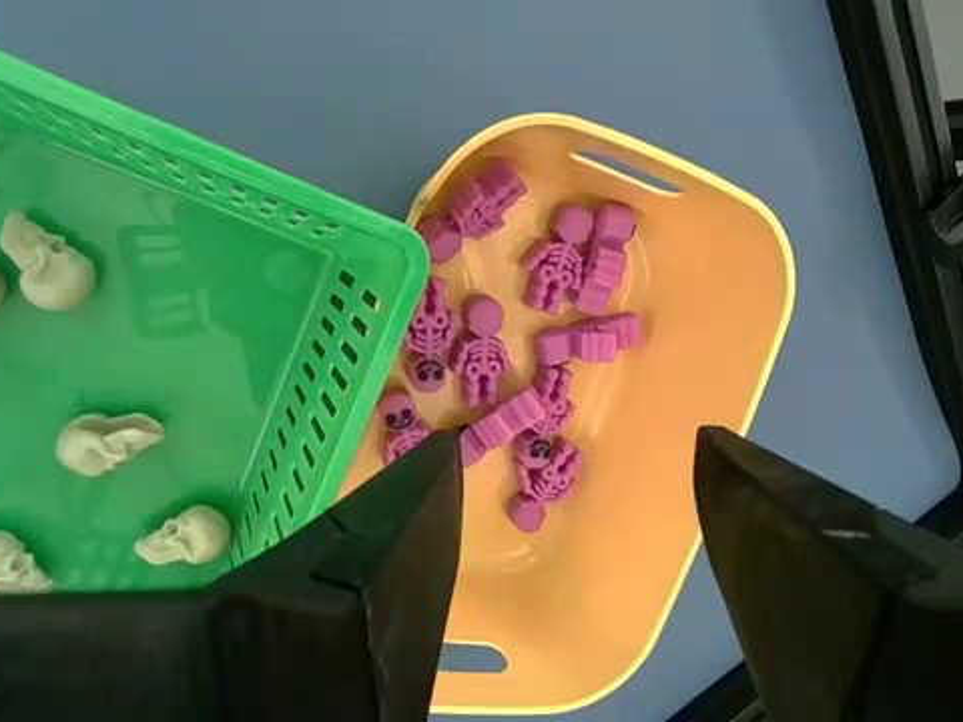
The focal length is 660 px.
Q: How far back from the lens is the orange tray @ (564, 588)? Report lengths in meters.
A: That's 0.222 m.
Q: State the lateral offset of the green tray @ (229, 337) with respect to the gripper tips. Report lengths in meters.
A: From here, 0.091 m left.
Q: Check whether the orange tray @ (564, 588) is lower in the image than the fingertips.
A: Yes.
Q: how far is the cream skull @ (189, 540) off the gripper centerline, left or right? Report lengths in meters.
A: Close to 0.101 m left.
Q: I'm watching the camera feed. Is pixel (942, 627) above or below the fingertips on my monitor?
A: In the image, pixel (942, 627) is below the fingertips.
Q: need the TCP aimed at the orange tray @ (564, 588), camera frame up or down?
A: It's down.
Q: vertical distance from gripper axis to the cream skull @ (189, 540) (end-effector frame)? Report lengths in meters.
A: You need 0.056 m down.
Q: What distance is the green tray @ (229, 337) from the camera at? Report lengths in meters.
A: I'd say 0.185 m.
